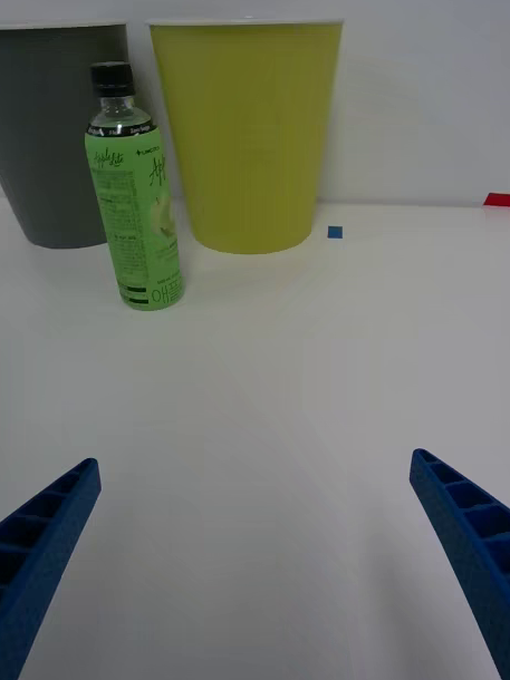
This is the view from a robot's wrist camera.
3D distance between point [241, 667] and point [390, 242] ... 19 inches.
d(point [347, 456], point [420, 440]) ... 2 inches.
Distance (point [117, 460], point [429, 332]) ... 11 inches.
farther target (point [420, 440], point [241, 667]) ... Point [420, 440].
